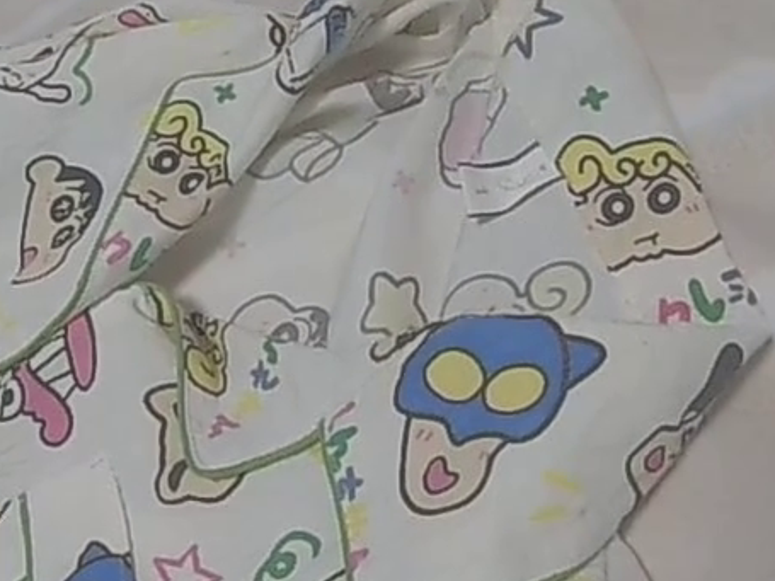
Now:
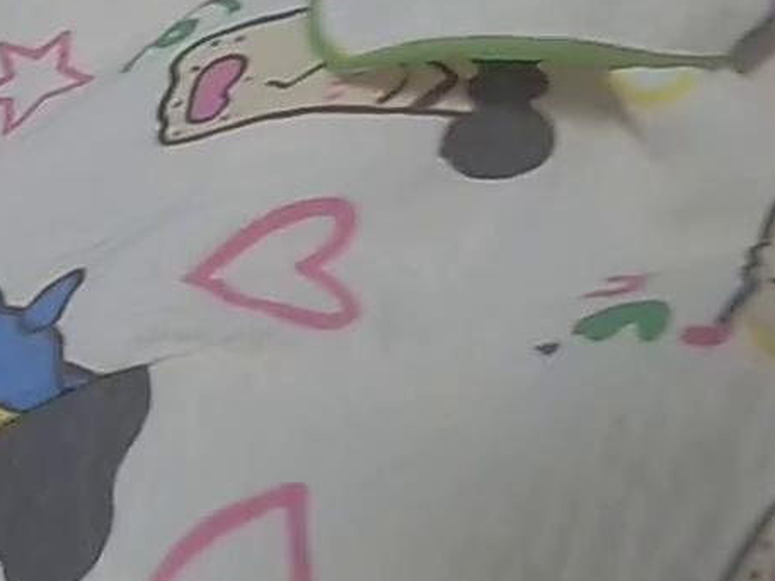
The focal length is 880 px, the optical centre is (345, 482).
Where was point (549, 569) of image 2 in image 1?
out of view
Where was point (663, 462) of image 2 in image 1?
out of view
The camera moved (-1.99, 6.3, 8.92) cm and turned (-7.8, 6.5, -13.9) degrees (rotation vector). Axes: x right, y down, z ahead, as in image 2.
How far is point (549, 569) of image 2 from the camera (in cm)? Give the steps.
Match in image 1: out of view, so can't triangulate
Estimated depth ≈ 10.4 cm
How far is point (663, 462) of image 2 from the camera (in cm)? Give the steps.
Match in image 1: out of view, so can't triangulate
Estimated depth ≈ 10.8 cm
